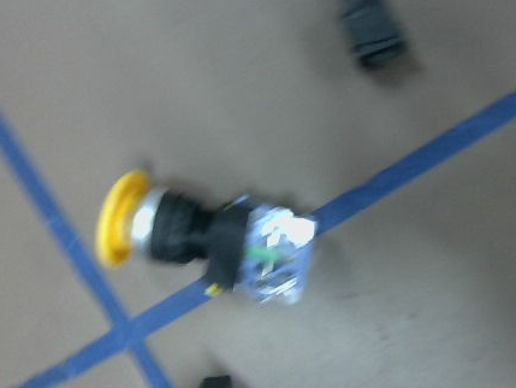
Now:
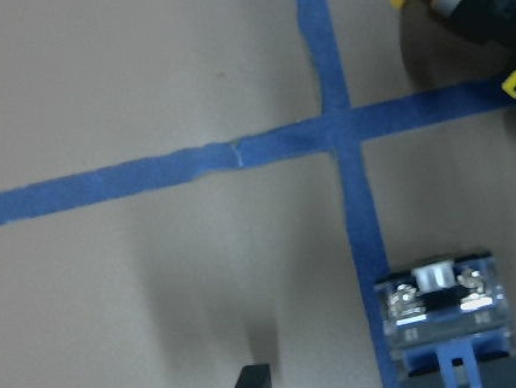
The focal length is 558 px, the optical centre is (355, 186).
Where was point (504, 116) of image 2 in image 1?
[231, 293]
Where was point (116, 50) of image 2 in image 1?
out of view
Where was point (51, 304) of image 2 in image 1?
out of view
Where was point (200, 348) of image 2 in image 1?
out of view
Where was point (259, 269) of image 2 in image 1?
out of view
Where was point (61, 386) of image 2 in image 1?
out of view
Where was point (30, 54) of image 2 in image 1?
out of view
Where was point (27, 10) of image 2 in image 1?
out of view
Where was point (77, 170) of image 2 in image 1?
out of view
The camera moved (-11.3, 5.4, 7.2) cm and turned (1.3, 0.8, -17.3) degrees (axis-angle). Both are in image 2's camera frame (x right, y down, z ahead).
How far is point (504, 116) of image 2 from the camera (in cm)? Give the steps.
Match in image 1: (231, 293)
Lens distortion: small
Without the rotation = (231, 293) rotated by (-1.3, -0.8, 17.3) degrees = (194, 263)
Disparity in x = 194 - 504 = -310 px
Pixels from centre = 194 - 355 = -161 px
Depth = (focal length * move right - pixels from centre * move ahead) / disparity = (558 * (-11.3) - (-161) * 7.2) / (-310) = (-6305.4 - (-1159.2)) / (-310) = -5146.2 / (-310) = 16.6 cm
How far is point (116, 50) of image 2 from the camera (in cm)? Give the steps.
Match in image 1: out of view, so can't triangulate
Estimated depth: about 16.9 cm
